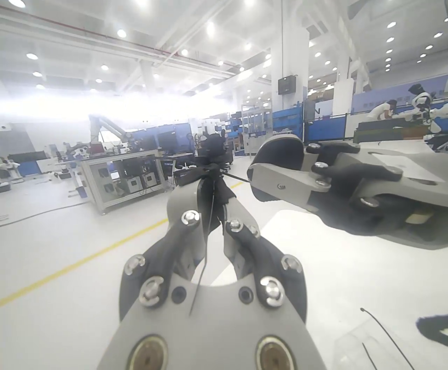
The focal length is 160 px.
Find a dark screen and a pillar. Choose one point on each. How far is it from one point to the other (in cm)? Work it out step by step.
Dark screen: at (287, 86), depth ≈ 630.4 cm
Pillar: at (291, 41), depth ≈ 614.0 cm
Gap across the image ≈ 164.5 cm
Depth gap = 630.4 - 614.0 = 16.4 cm
Total distance = sqrt(gap across the image^2 + depth gap^2) = sqrt(164.5^2 + 16.4^2) = 165.3 cm
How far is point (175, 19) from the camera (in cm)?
761.9
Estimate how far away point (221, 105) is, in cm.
1023.4
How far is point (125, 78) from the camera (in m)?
10.143
